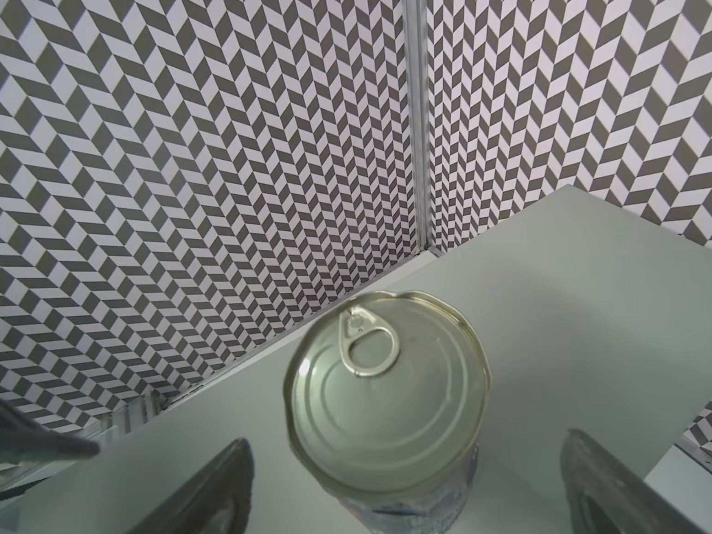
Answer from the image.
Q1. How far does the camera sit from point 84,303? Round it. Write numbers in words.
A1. fifty-seven centimetres

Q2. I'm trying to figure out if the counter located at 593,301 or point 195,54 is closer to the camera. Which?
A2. the counter located at 593,301

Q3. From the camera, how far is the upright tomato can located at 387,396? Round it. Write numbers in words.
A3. eleven centimetres

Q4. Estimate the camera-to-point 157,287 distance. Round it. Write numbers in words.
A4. sixty-two centimetres

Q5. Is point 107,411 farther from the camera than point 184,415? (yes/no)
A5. yes

